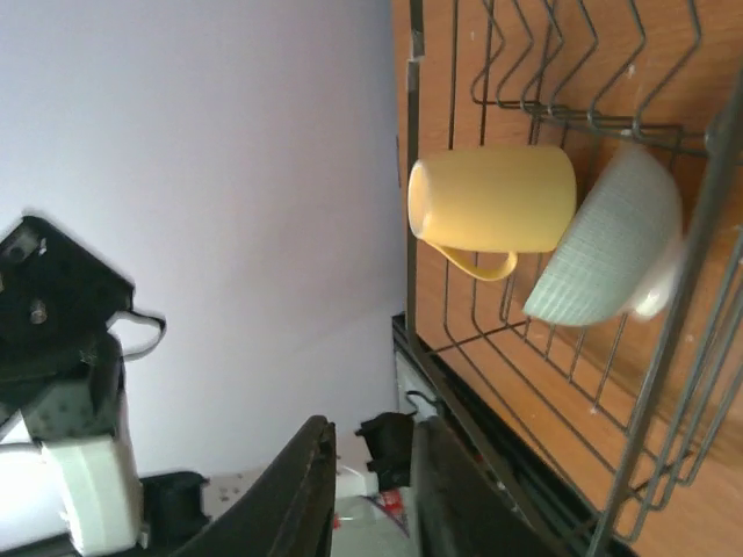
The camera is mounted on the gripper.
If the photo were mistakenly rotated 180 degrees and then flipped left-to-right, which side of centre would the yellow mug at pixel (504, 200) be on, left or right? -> right
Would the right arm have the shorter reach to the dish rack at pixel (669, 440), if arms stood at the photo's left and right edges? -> yes
